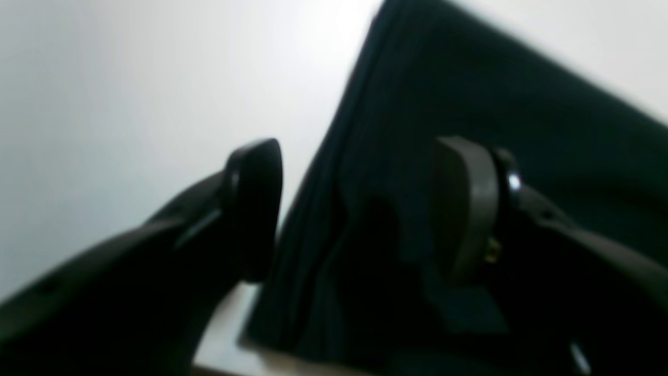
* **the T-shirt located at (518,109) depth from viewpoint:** 0.161 meters
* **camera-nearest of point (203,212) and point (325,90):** point (203,212)
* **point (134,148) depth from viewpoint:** 0.143 meters
